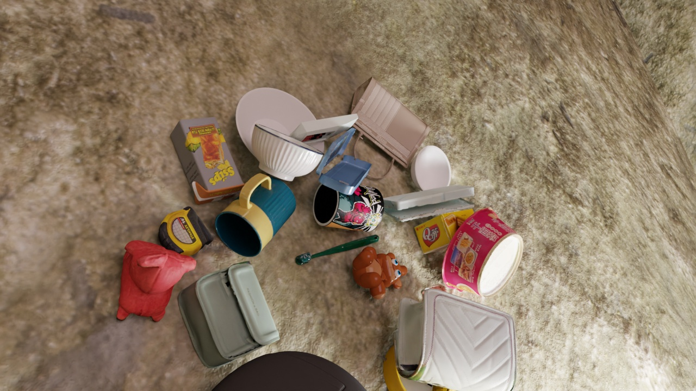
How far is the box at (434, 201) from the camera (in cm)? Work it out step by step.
Opposite edges: (384, 211), (474, 194)
Actual span ≈ 18.6 cm
Span in pixels = √((474 - 384)² + (211 - 194)²) = 92 px
Focal length ≈ 500 px
Depth = focal length × actual span / span in pixels = 500 × 18.6 / 92 = 101.1 cm
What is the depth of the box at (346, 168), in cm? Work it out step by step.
Opposite edges: (355, 128), (319, 182)
Actual span ≈ 11.4 cm
Span in pixels = √((355 - 319)² + (182 - 128)²) = 65 px
Depth = focal length × actual span / span in pixels = 500 × 11.4 / 65 = 87.7 cm
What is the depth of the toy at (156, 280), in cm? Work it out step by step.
Opposite edges: (156, 244), (156, 321)
Actual span ≈ 9.6 cm
Span in pixels = 321 - 244 = 77 px
Depth = focal length × actual span / span in pixels = 500 × 9.6 / 77 = 62.3 cm
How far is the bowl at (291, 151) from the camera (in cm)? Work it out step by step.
Opposite edges: (252, 134), (318, 164)
Actual span ≈ 11.6 cm
Span in pixels = √((318 - 252)² + (164 - 134)²) = 72 px
Depth = focal length × actual span / span in pixels = 500 × 11.6 / 72 = 80.6 cm
